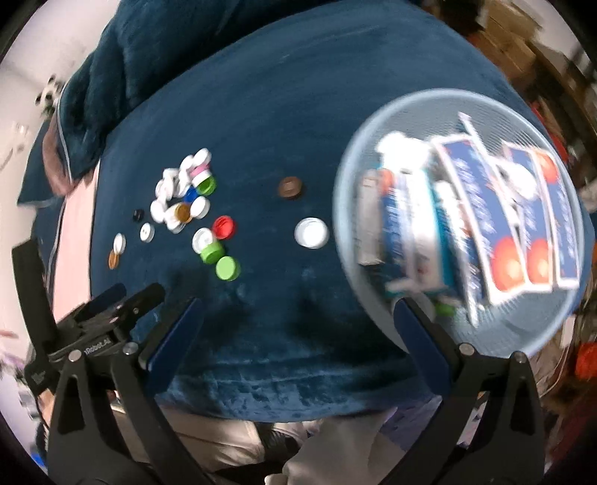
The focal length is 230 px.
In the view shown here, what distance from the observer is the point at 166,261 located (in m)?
0.305

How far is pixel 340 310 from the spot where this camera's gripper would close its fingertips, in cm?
10.0

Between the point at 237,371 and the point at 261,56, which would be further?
the point at 261,56

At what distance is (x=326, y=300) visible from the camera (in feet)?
0.726

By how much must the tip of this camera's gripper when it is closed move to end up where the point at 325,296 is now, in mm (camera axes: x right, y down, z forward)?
(29, 19, 93)

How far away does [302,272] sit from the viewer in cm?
23.6

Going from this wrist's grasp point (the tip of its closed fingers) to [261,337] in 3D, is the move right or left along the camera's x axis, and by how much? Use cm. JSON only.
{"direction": "left", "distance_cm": 3.7}

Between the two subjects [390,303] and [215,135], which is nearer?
[390,303]

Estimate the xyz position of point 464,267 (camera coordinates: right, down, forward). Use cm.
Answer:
(10.3, 1.6, 11.1)

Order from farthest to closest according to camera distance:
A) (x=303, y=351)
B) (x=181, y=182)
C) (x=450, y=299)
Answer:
(x=181, y=182)
(x=303, y=351)
(x=450, y=299)

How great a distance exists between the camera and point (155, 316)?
304 millimetres

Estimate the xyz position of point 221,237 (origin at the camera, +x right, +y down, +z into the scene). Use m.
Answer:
(-0.086, -0.003, 0.262)

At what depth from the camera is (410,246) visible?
0.129 m

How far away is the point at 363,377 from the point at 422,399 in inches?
3.02

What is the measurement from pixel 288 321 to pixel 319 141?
0.207 metres

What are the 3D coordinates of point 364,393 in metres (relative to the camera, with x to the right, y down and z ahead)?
(0.072, 0.156, 0.189)

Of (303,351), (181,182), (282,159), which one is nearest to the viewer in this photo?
(303,351)

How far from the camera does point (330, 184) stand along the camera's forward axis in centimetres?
24.3

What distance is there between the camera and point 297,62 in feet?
0.973

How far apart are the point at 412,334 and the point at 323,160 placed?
0.702 ft

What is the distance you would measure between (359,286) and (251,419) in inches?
9.13

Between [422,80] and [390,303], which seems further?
[422,80]

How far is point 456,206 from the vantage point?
117 mm

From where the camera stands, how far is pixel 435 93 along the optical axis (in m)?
0.151

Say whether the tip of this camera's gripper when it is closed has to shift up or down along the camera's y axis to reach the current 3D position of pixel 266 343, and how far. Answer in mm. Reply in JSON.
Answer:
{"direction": "down", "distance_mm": 74}

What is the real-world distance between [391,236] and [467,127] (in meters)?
0.118

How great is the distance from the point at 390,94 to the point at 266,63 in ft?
0.756
